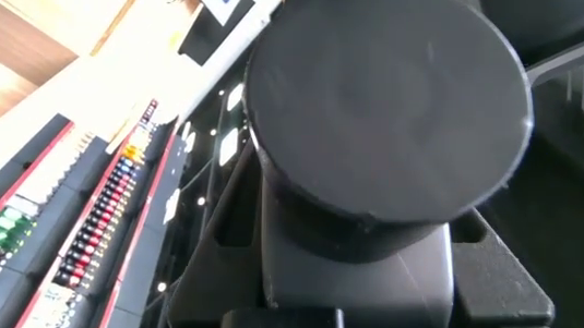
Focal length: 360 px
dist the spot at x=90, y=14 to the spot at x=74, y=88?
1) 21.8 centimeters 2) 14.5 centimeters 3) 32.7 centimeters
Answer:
1)
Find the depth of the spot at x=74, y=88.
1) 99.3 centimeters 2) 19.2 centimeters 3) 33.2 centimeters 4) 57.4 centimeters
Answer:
1)
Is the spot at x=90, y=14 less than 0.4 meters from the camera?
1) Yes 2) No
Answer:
2)
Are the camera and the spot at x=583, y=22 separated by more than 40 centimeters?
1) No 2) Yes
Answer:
1)
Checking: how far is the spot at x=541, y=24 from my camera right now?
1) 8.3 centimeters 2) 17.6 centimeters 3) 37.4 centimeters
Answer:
2)
